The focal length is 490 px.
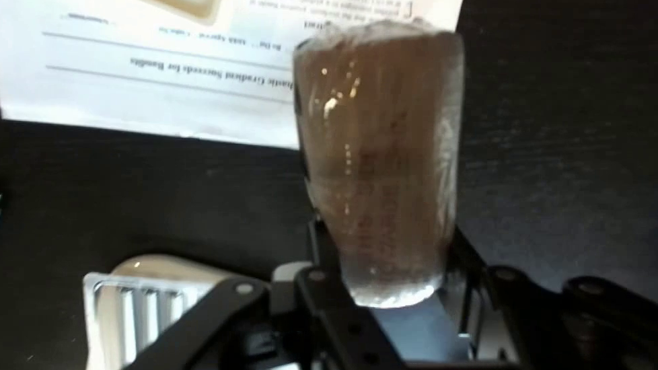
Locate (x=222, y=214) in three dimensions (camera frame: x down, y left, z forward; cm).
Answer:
(1.7, 6.1, 27.6)

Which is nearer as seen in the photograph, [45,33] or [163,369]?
[163,369]

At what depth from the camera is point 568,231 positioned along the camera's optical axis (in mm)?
292

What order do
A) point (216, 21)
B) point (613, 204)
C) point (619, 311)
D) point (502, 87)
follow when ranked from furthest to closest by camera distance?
point (613, 204) → point (502, 87) → point (216, 21) → point (619, 311)

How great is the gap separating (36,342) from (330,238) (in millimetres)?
268

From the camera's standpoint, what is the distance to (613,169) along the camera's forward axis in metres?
0.276

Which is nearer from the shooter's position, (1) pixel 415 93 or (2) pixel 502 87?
(1) pixel 415 93

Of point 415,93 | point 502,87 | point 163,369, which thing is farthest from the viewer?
point 502,87

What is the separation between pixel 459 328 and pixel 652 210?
0.199 metres

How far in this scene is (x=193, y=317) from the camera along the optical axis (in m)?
0.106

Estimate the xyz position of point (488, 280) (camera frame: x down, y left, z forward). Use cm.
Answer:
(2.5, -4.2, 13.1)

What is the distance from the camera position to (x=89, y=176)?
26.3 cm

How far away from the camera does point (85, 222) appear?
0.275m

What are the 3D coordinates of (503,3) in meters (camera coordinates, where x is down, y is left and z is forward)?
(-0.082, -0.079, 0.235)

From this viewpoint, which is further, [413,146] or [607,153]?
[607,153]

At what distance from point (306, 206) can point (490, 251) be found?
113 millimetres

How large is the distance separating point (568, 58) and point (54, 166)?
0.269 meters

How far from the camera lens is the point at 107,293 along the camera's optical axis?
279mm

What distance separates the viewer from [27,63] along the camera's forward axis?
0.234m

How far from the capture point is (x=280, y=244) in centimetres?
28.5

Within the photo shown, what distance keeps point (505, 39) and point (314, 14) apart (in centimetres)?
9.1

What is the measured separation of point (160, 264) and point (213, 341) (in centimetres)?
19.7

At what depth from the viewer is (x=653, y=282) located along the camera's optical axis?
0.311 m
